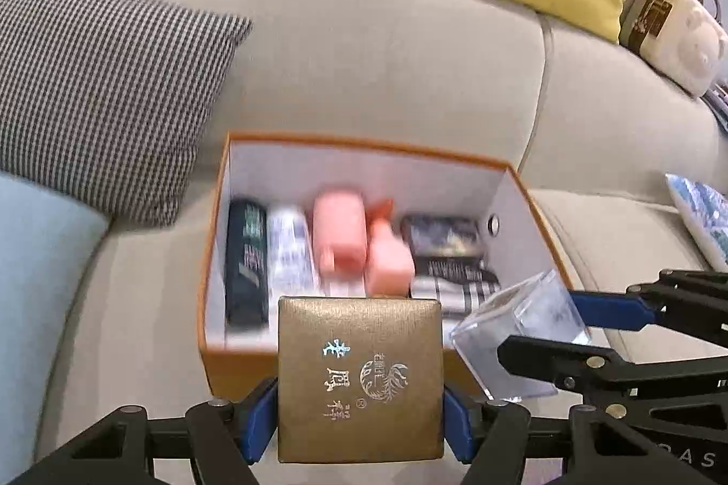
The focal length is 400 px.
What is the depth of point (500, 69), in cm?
48.2
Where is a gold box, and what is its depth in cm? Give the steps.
Pixel: (361, 364)
Edge pixels: (279, 379), (443, 380)
Size in pixels = √((443 - 279)² + (380 - 379)²) = 164 px
True size ≈ 5.1 cm
Depth = focal length × true size / size in pixels = 400 × 5.1 / 164 = 12.4 cm
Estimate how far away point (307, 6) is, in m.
0.39
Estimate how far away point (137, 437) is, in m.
0.07
